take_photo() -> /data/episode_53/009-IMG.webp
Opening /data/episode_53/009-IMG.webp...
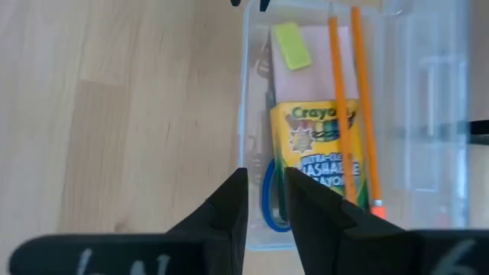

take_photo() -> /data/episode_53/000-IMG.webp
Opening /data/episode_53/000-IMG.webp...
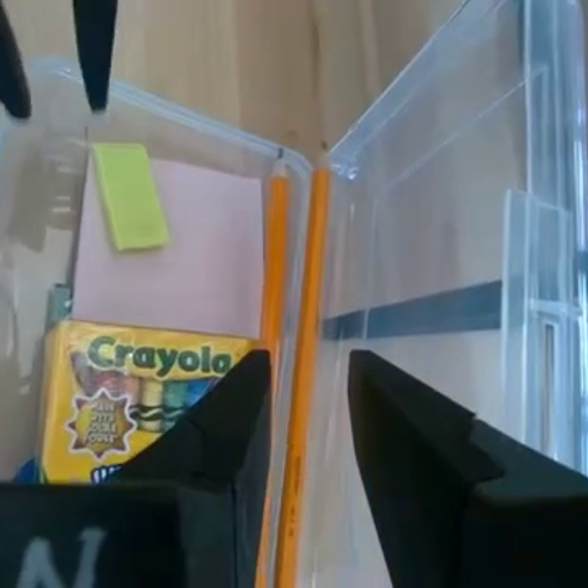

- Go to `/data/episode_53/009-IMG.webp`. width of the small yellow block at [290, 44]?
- Maybe 23 millimetres.
